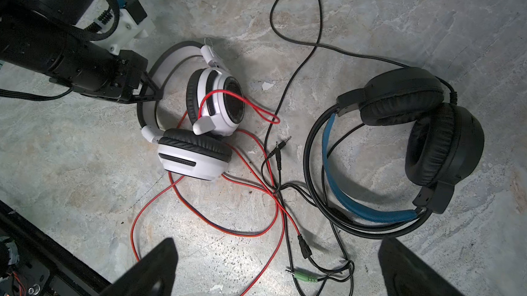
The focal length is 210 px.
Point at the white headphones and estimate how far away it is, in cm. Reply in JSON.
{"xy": [193, 154], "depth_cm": 28.0}
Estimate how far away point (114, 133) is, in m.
0.390
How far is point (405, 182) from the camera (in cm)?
31.7
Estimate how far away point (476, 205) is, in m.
0.301
